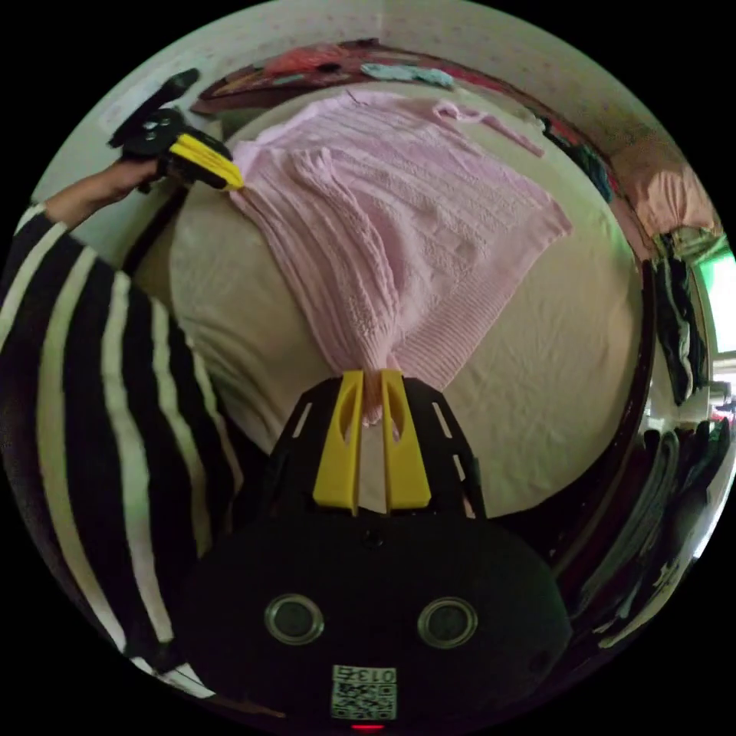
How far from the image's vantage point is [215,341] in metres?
0.208

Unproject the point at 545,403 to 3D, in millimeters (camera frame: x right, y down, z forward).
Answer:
(215, 37, 209)

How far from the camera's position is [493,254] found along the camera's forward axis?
208mm

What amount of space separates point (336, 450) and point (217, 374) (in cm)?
20.9

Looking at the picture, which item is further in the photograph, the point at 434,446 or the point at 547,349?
the point at 547,349

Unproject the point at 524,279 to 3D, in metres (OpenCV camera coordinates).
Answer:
(0.190, -0.115, 0.209)

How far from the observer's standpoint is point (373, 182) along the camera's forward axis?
0.207 metres

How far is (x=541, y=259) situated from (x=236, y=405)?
16.70 inches

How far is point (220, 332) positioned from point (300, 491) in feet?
0.737

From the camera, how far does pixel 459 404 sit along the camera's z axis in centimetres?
20.6

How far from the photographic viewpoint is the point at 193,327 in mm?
209

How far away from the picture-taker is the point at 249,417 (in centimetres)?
20.8

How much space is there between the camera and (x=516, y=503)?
207 mm

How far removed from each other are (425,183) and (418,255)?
125mm

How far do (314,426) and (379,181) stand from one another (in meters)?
0.292

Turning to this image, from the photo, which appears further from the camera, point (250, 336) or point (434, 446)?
point (250, 336)

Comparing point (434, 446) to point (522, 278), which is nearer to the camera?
point (434, 446)

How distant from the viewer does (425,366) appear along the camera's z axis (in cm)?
20.3

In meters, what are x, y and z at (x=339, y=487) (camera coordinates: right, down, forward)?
(-0.009, 0.036, 0.062)

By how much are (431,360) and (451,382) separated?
1.24 inches

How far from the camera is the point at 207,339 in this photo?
20.8cm
